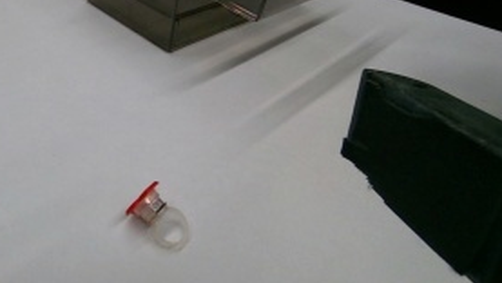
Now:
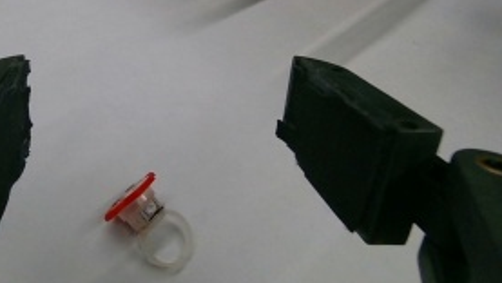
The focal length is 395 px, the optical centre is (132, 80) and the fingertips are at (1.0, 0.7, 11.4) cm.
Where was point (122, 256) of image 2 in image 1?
[139, 241]
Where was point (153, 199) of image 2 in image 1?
[158, 198]
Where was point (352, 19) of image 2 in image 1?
[308, 76]
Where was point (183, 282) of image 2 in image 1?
[184, 256]
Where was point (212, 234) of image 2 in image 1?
[204, 225]
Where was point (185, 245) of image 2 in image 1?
[185, 232]
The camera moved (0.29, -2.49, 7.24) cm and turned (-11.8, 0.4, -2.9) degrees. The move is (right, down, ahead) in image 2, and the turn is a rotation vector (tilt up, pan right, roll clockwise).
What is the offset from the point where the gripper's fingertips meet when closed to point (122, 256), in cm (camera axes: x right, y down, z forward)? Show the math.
Match in image 1: (139, 241)
Lens distortion: small
With the camera's turn undone = (139, 241) rotated by (11.8, -0.4, 2.9) degrees = (130, 152)
Disparity in y = 152 - 256 = -104 px
Pixels from centre = 152 - 80 = 72 px
Depth = (focal length × move down - pixels from centre × move ahead) / disparity = (395 × (-2.49) - 72 × 7.24) / (-104) = (-983.55 - 521.28) / (-104) = -1504.83 / (-104) = 14.5 cm
Right of the camera = (x - centre x) × depth / focal length = (122 - 132) × 14.5 / 395 = -0.4 cm
Down from the camera = (y - centre y) × depth / focal length = (256 - 80) × 14.5 / 395 = 6.5 cm
Offset = (right, down, depth) - fingertips = (-0.4, 6.5, 14.5) - (1.0, 0.7, 11.4) = (-1.4, 5.8, 3.1) cm
If I closed now, would that point be between the fingertips? no
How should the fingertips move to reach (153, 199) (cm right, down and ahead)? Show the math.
Match in image 1: (158, 198)
Lens distortion: small
With the camera's turn undone = (158, 198) rotated by (11.8, -0.4, 2.9) degrees = (151, 114)
Disparity in y = 114 - 199 = -85 px
Pixels from centre = 114 - 80 = 34 px
Depth = (focal length × move down - pixels from centre × move ahead) / disparity = (395 × (-2.49) - 34 × 7.24) / (-85) = (-983.55 - 246.16) / (-85) = -1229.71 / (-85) = 14.5 cm
Right of the camera = (x - centre x) × depth / focal length = (153 - 132) × 14.5 / 395 = 0.8 cm
Down from the camera = (y - centre y) × depth / focal length = (199 - 80) × 14.5 / 395 = 4.4 cm
Offset = (right, down, depth) - fingertips = (0.8, 4.4, 14.5) - (1.0, 0.7, 11.4) = (-0.2, 3.7, 3.1) cm
If I closed now, would that point be between the fingertips? no
